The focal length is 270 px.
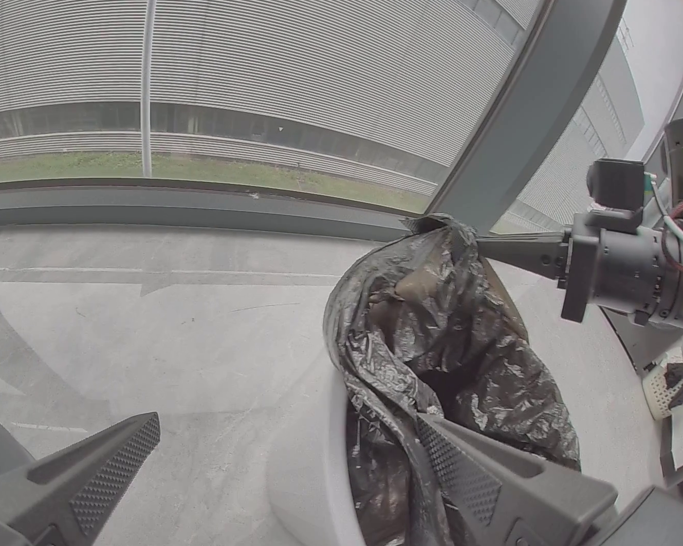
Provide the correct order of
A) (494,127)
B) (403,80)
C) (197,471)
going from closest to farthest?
(197,471), (403,80), (494,127)

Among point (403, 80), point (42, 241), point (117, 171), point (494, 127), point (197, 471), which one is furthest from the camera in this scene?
point (494, 127)

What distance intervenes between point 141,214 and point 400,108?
574 millimetres

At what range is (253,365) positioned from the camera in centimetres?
34.4

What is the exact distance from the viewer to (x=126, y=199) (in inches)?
15.17

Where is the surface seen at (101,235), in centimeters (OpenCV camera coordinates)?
(-42.9, -7.6, 35.8)

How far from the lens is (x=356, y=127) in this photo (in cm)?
53.8

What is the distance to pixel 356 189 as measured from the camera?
0.661 m

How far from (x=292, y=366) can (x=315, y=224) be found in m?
0.325

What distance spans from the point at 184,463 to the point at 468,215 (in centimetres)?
77.8

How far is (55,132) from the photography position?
274mm

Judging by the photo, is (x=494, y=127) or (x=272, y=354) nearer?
(x=272, y=354)

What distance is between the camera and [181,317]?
340 millimetres

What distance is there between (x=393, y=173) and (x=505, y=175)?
275mm

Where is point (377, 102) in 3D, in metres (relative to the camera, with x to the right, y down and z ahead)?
(0.087, -0.352, 0.511)

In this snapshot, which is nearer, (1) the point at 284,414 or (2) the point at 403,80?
(1) the point at 284,414

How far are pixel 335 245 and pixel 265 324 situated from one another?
0.903 ft

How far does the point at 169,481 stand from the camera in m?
0.200

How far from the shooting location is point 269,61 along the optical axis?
38.1 cm

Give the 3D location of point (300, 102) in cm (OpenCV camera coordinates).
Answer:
(-6.4, -32.6, 45.7)

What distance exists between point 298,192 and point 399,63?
0.351 metres

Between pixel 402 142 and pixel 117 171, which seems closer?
pixel 117 171

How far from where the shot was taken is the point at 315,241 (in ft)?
1.942
